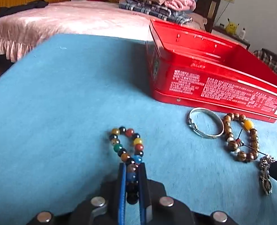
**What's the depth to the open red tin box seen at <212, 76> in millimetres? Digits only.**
198

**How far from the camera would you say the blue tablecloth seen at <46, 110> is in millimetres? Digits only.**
175

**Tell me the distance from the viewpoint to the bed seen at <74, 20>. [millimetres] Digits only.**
741

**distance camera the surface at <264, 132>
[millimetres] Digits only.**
220

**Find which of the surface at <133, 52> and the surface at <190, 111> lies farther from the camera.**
surface at <133, 52>

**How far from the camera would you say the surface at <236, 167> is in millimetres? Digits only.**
160

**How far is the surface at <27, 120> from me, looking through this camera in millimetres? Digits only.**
159

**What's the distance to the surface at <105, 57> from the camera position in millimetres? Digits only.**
304

